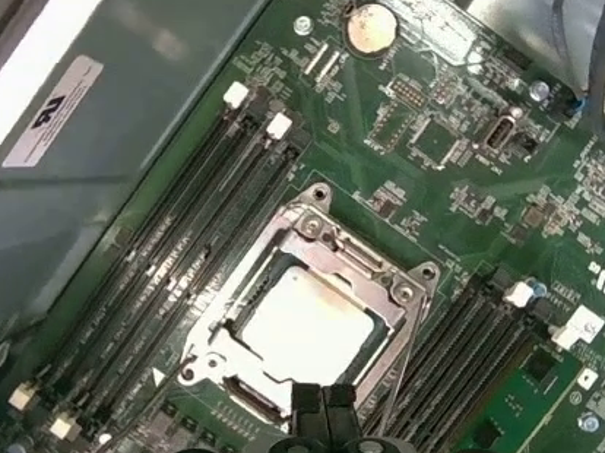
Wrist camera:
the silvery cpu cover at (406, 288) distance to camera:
0.24 m.
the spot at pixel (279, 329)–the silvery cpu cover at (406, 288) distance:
0.05 m.
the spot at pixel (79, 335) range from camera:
0.24 m.
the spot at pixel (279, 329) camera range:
0.24 m.
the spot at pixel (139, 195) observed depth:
0.24 m.
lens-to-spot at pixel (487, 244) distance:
0.24 m.
